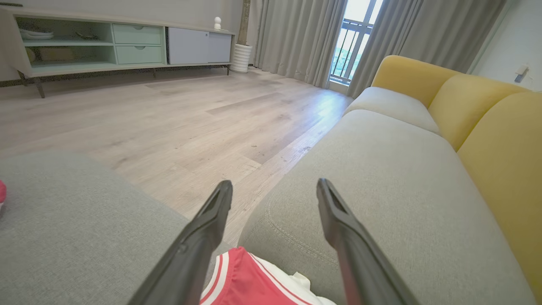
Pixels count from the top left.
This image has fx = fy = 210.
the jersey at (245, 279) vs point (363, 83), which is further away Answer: point (363, 83)
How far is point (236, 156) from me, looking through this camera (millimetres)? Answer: Somewhere near 1169 mm.
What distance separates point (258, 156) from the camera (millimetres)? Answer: Roughly 1216 mm.
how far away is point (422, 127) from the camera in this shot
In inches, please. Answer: 45.1 in from the camera.
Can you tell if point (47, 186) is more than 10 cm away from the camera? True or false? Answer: true
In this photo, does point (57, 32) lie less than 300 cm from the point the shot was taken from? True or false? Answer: true
